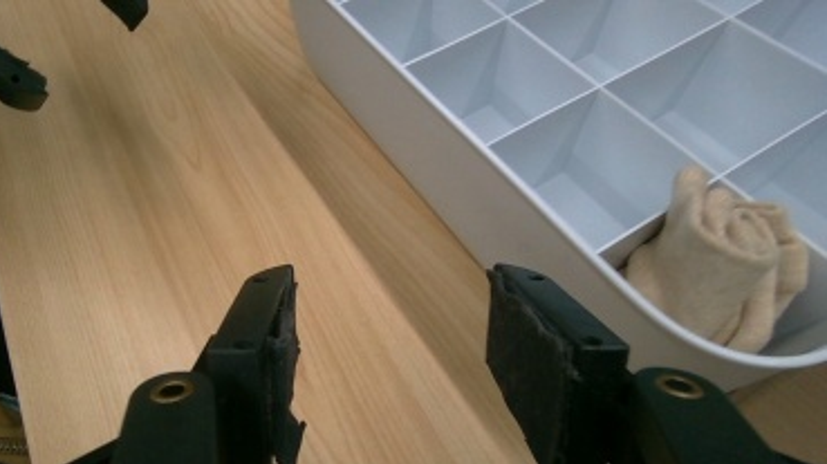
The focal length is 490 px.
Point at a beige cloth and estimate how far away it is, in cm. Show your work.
Location: (720, 270)
Opposite edges: (663, 226), (789, 300)
Span in pixels = sqrt((789 - 663)^2 + (300 - 226)^2) = 146 px
Actual span ≈ 4.9 cm
Depth = focal length * actual span / span in pixels = 490 * 4.9 / 146 = 16.4 cm
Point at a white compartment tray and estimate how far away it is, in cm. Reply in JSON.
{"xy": [588, 140], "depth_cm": 23.1}
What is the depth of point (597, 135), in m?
0.224
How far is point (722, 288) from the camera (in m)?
0.153
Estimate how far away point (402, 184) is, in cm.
26.7
